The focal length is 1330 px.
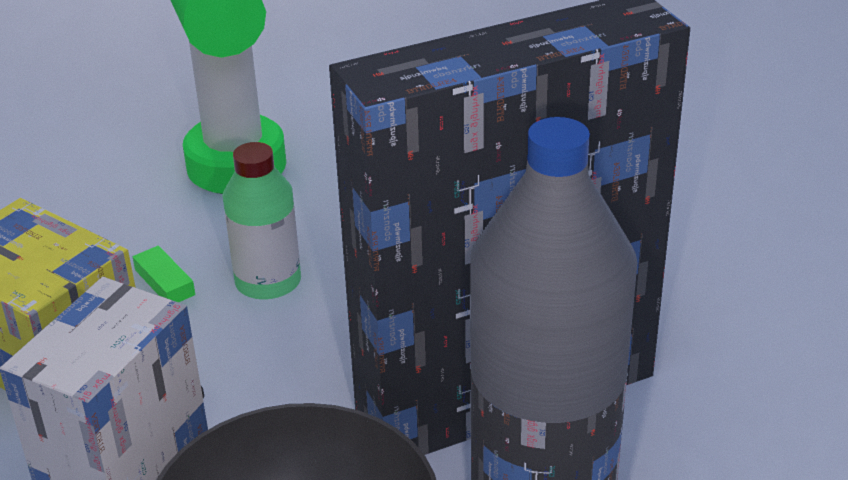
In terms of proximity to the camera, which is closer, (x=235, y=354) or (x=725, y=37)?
(x=235, y=354)

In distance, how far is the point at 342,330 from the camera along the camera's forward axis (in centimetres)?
101.6

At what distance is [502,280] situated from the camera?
676mm

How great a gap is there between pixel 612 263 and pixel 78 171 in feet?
2.198

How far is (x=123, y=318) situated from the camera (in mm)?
782

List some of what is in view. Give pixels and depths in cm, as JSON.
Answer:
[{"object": "block", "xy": [163, 274], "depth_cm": 105.4}]

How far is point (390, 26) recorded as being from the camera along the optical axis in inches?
55.46

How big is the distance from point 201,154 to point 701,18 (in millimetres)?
571

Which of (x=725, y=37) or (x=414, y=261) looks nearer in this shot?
(x=414, y=261)

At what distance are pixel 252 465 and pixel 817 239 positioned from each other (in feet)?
1.691

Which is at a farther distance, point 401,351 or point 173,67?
point 173,67

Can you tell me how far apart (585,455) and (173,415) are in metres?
0.254

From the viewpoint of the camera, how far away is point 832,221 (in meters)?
1.113

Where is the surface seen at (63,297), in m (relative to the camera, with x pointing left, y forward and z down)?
(0.246, 0.906, 0.039)

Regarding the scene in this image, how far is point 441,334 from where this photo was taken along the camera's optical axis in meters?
0.851

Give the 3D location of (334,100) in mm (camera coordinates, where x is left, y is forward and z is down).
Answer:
(52, 778, -82)

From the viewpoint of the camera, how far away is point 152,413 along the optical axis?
0.788 metres

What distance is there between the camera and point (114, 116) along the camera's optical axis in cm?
127.6
